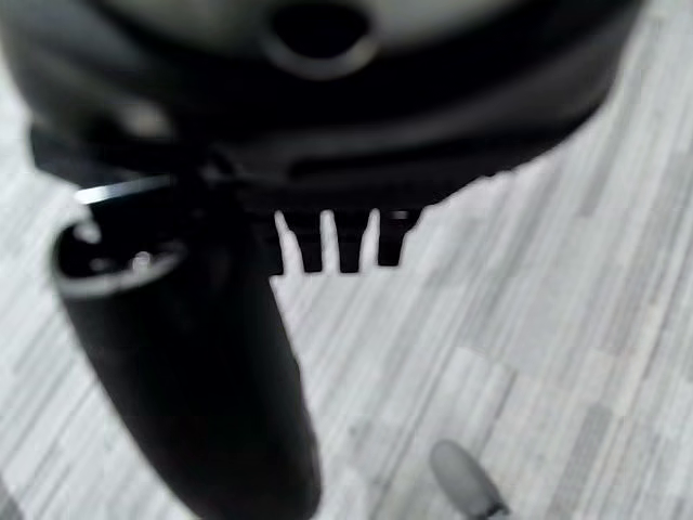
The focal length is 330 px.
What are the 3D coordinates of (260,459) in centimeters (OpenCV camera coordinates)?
(-1.9, 4.2, 7.3)

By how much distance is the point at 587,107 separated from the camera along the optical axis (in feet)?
0.204

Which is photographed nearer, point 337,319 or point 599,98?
point 599,98

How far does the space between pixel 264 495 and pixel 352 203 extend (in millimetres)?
72

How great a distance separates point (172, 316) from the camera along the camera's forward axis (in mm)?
52

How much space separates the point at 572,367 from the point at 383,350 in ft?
1.197

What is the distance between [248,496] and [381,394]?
651 millimetres

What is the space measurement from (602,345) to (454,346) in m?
0.277

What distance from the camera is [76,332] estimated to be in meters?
0.051

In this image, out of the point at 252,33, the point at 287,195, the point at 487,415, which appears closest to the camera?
the point at 252,33

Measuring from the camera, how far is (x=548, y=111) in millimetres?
56

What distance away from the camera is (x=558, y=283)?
0.690 m

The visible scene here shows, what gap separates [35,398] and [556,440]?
1.148 m

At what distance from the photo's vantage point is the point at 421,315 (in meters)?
0.721

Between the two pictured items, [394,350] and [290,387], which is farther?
[394,350]

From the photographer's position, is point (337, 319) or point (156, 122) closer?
point (156, 122)

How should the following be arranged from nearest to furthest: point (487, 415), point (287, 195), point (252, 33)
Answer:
point (252, 33), point (287, 195), point (487, 415)

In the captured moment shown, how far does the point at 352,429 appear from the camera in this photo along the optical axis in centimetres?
67.5

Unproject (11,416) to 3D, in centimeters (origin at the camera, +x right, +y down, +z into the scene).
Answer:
(-81.3, 35.4, 78.1)

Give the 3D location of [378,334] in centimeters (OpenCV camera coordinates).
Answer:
(7.3, 14.0, 72.5)

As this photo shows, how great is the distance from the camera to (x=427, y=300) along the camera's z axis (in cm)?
72.9

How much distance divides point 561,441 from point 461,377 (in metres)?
0.197

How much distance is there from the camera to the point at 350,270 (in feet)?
0.528
